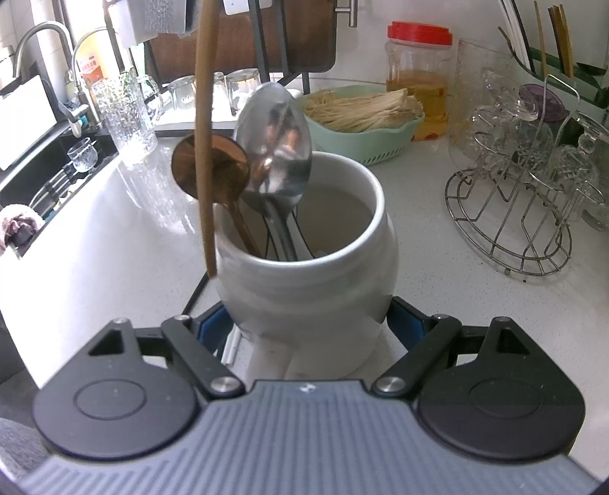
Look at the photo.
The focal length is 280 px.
Compute the norm of the vector from the white counter near <114, 236> to the metal spoon near <274, 152>. -> approximately 11.9 inches
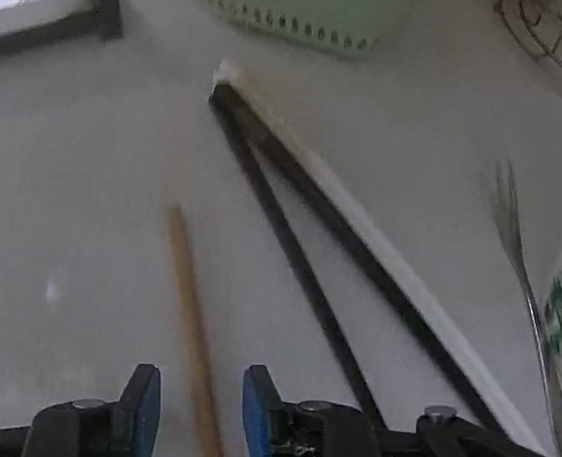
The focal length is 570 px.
Compute the norm of the vector from the spot at pixel <432, 220> to the spot at pixel <1, 354>. -> approximately 7.0 inches
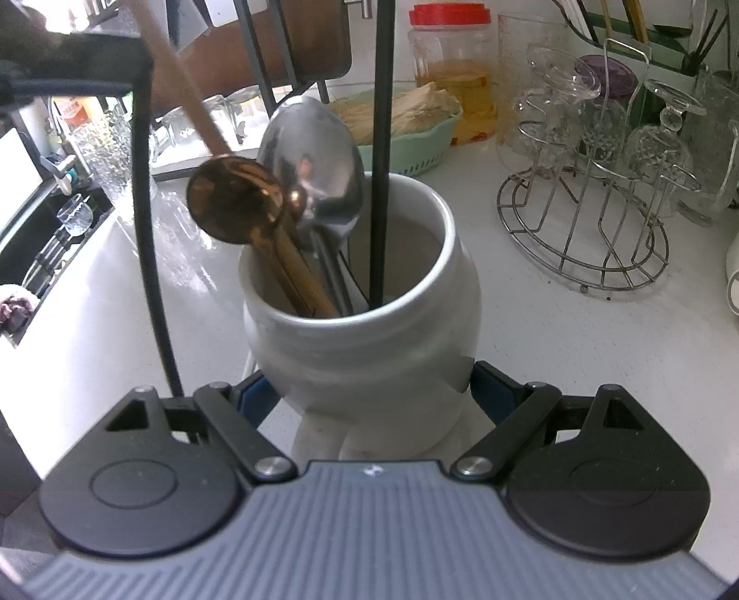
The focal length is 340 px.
Compute the norm of the vector from the spot at pixel <560, 121> to the spot at pixel <225, 28>. -> approximately 16.7 inches
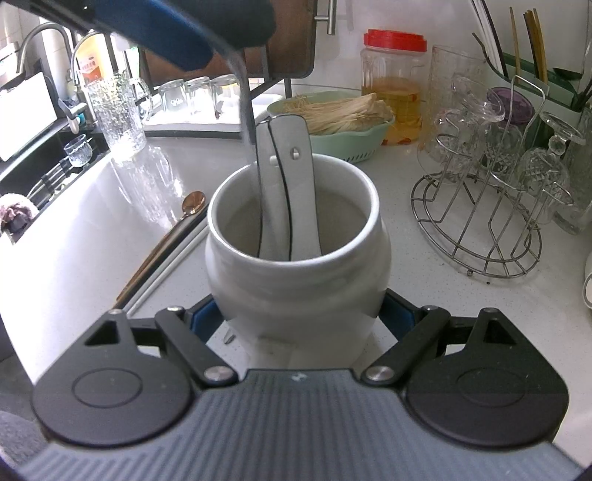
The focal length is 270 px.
Compute the norm of the vector from the white tabletop near <388, 207> to the spot at pixel <353, 192>. -> approximately 7.4 inches
